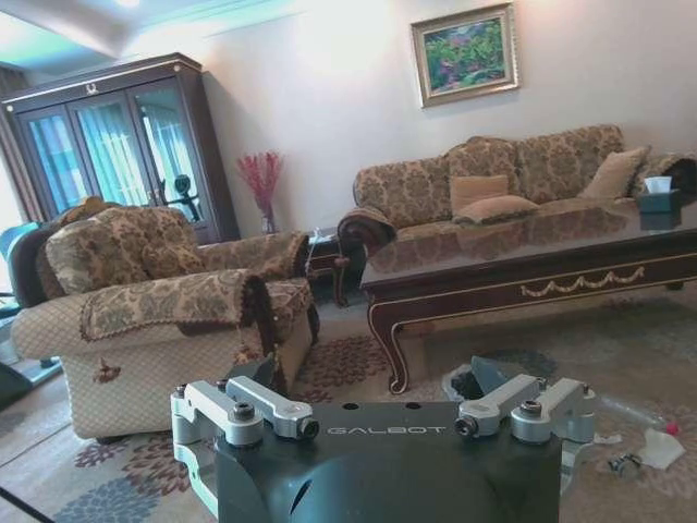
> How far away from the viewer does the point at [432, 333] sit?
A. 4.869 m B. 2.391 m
B.
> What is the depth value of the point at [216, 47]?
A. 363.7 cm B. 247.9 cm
A.
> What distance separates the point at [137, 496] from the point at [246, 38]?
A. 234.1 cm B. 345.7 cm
B.
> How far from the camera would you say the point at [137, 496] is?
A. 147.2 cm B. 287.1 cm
A.
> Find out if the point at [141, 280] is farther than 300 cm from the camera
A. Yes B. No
B.
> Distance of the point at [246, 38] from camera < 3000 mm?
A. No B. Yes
A.
